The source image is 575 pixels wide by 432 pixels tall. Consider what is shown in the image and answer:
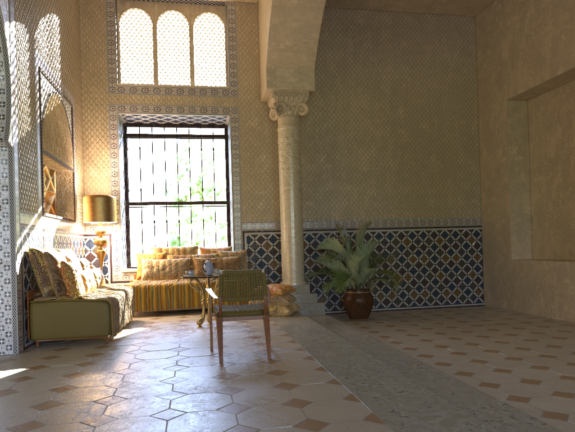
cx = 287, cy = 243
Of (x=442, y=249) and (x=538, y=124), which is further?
(x=442, y=249)

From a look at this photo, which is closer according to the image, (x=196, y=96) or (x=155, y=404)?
(x=155, y=404)

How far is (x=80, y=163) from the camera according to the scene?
12.0 m

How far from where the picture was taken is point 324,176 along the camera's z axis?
44.3 ft

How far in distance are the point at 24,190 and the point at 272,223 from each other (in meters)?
6.49

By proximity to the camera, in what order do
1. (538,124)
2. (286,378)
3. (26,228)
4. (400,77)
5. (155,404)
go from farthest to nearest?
(400,77)
(538,124)
(26,228)
(286,378)
(155,404)

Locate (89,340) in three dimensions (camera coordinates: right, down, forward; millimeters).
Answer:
(-3398, 1644, 8512)

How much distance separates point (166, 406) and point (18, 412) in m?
1.40

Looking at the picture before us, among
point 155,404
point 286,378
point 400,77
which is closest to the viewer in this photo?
point 155,404

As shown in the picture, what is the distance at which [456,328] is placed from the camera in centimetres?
1070

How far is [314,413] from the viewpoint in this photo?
14.6 feet

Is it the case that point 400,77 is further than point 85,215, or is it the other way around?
point 400,77

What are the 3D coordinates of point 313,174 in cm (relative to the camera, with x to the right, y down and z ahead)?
(69, -188, 1344)

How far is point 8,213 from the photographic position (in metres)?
7.43

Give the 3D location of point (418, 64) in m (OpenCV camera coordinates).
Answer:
(3.70, -5.04, 14.04)

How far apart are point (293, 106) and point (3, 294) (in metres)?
7.84

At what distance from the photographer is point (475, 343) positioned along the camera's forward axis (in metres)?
9.06

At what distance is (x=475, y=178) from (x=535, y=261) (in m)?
3.26

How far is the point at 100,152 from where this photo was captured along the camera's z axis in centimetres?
1244

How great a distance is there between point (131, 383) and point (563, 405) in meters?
4.87

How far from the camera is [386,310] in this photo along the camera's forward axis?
45.2 feet

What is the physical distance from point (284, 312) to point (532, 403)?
5730mm

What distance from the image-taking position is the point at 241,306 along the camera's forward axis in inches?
285
